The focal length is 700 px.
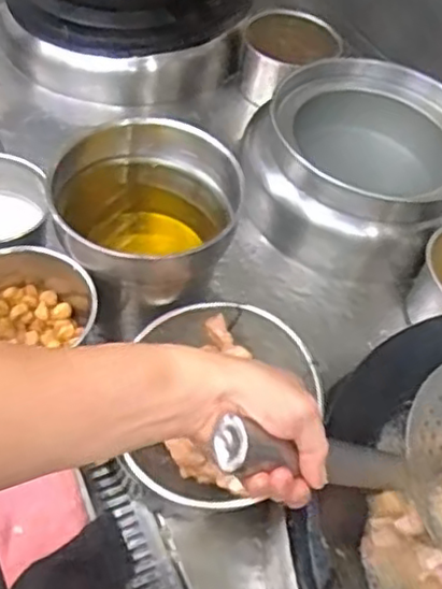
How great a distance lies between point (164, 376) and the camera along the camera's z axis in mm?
468

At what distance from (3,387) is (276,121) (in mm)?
786

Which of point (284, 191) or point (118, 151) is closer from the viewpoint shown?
point (118, 151)

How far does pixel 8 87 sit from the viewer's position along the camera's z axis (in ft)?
4.007

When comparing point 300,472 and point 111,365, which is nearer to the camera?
point 111,365

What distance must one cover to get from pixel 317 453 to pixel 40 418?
0.196 meters

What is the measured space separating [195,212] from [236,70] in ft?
1.583

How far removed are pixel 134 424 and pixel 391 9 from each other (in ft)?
3.925

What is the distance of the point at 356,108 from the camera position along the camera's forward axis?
108.4 centimetres

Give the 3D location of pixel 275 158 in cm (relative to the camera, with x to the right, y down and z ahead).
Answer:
(8.4, -21.0, 107.5)

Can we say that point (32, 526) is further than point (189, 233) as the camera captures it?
No

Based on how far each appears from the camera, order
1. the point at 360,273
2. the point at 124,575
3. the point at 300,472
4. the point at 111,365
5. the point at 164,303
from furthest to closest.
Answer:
the point at 360,273 → the point at 164,303 → the point at 124,575 → the point at 300,472 → the point at 111,365

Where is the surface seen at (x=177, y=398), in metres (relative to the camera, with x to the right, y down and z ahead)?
(-0.029, 0.067, 0.472)

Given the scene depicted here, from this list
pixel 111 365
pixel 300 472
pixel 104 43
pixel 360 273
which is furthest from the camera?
pixel 104 43

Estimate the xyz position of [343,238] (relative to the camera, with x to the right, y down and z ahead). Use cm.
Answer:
(17.8, -8.5, 104.8)

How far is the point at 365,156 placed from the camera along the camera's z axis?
1064 millimetres

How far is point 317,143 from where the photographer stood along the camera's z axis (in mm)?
1087

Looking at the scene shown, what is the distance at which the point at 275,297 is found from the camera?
0.986m

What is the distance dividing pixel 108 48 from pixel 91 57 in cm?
3.6

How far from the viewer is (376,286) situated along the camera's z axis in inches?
41.59

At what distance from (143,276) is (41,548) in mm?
290

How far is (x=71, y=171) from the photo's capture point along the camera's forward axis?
0.880m

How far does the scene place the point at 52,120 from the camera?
1.164 metres
